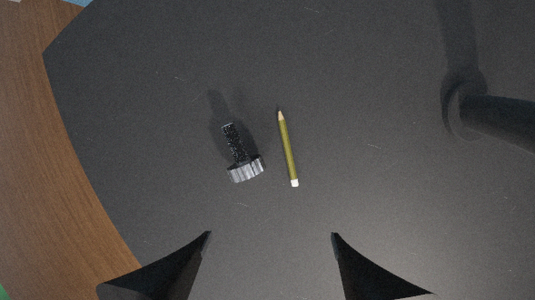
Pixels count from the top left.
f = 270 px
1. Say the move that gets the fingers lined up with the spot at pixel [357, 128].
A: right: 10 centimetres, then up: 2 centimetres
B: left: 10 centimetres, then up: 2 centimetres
A
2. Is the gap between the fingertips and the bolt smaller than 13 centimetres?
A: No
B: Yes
A
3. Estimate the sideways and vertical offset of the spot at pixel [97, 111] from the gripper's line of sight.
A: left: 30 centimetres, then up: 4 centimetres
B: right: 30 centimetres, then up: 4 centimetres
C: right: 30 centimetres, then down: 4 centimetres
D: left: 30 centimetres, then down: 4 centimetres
A
